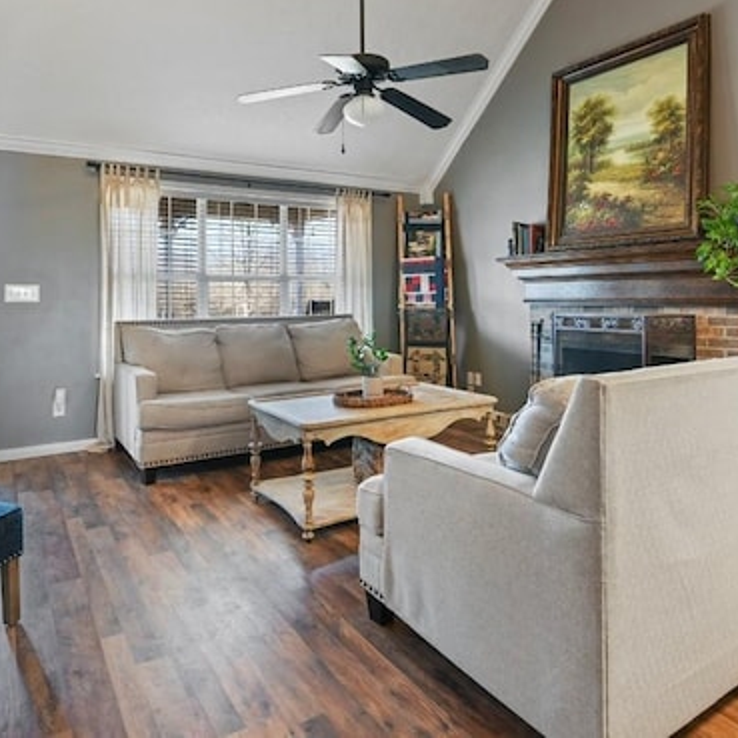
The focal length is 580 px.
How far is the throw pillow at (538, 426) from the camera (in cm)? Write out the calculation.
Endpoints: (555, 377), (514, 471)
Physical size: about 27.7 cm
Apparent size = sqrt((555 - 514)^2 + (471 - 377)^2) = 103 px
Distance = focal length * physical size / apparent size = 580 * 27.7 / 103 = 156.0 cm
